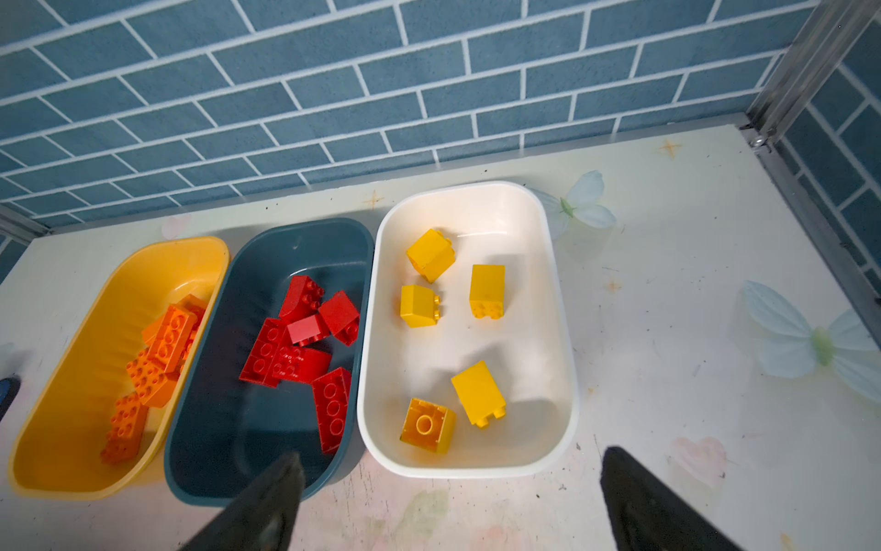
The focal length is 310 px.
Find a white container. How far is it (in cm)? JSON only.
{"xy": [487, 216], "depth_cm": 34.8}
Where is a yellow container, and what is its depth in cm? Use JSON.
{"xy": [181, 276], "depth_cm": 40.8}
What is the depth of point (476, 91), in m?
0.38
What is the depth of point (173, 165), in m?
0.47
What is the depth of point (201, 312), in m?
0.37
